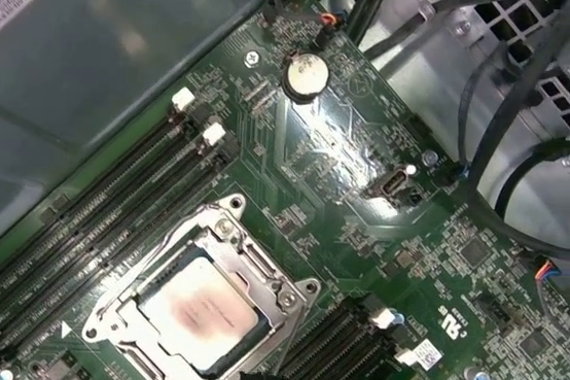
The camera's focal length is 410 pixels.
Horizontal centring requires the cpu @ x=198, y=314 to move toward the right.
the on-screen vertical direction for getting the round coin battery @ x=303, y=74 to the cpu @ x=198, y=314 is down
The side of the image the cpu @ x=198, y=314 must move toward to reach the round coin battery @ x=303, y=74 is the right.
